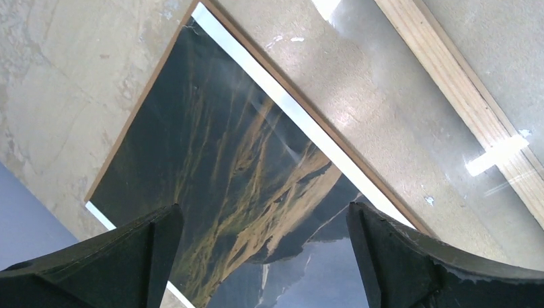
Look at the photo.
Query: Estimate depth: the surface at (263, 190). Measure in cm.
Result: 25.8 cm
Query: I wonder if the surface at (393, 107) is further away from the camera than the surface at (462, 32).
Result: yes
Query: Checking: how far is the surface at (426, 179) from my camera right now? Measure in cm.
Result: 20.3 cm
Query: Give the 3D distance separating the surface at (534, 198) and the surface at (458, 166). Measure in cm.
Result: 4.9 cm
